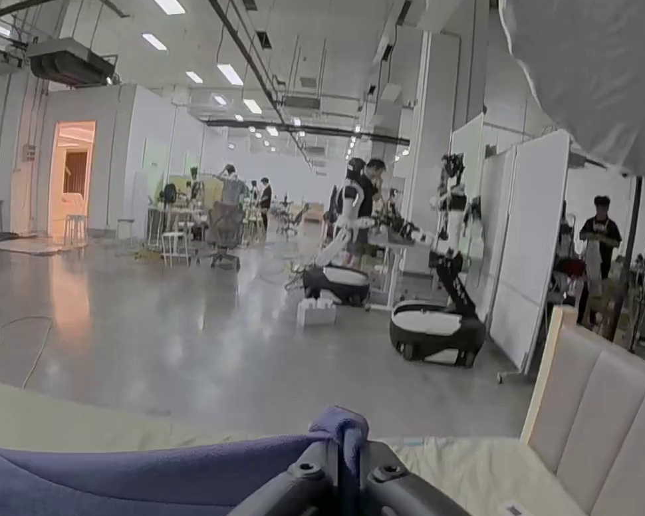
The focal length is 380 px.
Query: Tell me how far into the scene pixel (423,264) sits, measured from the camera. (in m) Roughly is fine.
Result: 4.98 meters
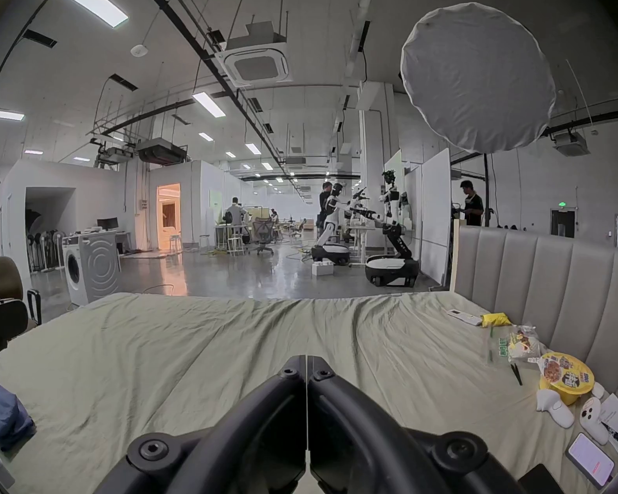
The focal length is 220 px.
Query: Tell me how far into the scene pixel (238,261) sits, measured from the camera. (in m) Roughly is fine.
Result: 4.86 meters
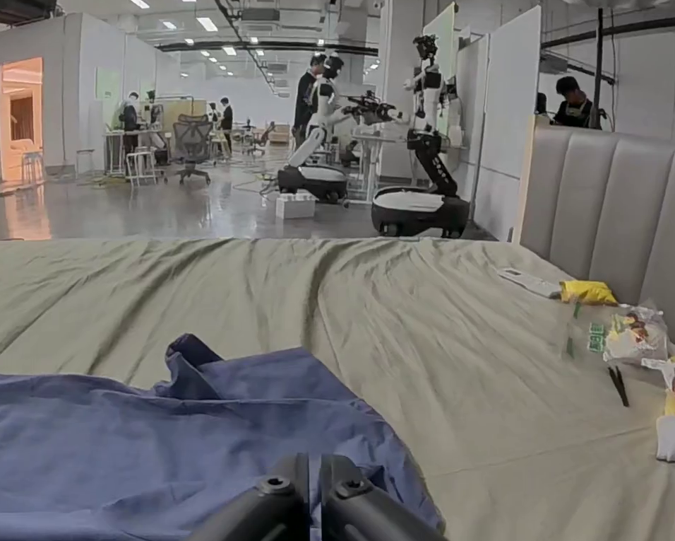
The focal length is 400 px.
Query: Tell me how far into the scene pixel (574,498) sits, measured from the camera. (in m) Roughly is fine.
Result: 0.29 meters
